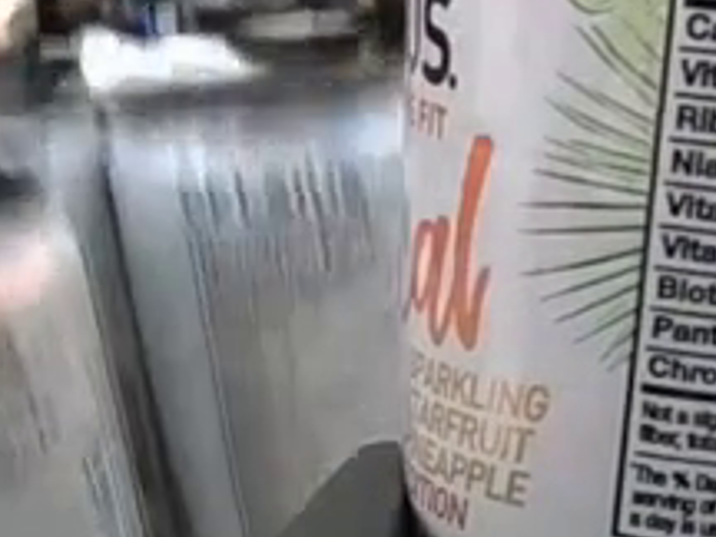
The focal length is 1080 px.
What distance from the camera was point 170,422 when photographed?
0.641ft

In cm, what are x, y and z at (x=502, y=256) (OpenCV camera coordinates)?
(1.0, -0.1, 7.4)

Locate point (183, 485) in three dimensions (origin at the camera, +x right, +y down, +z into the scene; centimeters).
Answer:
(-3.0, 3.9, 20.0)

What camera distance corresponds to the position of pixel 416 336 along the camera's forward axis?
0.084 m

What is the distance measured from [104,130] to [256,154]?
0.026m

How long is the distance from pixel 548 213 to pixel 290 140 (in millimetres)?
112

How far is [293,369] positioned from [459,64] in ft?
0.382

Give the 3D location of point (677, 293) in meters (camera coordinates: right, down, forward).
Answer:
(0.021, 0.002, 0.069)

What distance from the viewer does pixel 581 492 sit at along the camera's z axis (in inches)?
2.91

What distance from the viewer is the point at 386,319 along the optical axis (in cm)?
18.8

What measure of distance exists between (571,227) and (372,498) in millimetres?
30

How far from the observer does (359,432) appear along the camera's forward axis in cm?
19.0

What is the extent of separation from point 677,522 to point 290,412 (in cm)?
12.2

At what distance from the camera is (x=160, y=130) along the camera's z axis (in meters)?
0.185

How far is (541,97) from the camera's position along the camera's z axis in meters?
0.071

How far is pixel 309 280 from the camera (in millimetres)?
182

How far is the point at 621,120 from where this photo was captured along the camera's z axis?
0.224 feet
